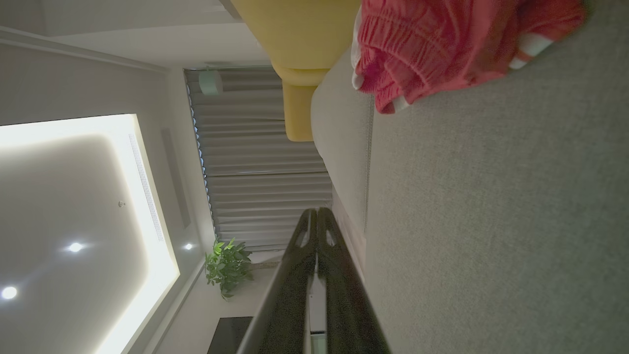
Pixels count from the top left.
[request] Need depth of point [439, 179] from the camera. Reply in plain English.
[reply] 0.6 ft or so.
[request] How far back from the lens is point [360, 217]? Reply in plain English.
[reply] The camera is 2.2 ft from point [360, 217].
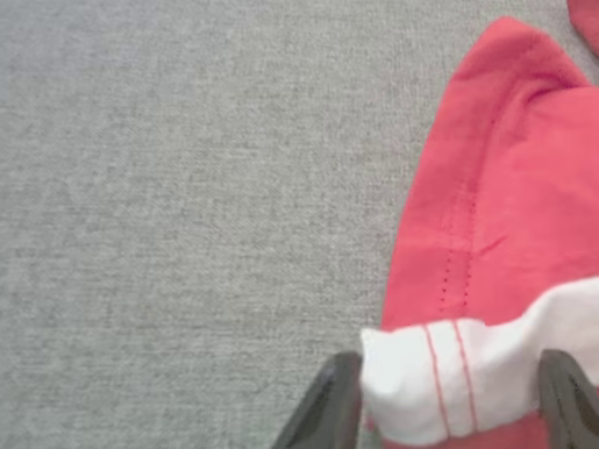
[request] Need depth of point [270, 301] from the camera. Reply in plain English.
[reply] 0.4 ft or so.
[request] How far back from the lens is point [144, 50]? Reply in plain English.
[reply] The camera is 0.6 ft from point [144, 50].
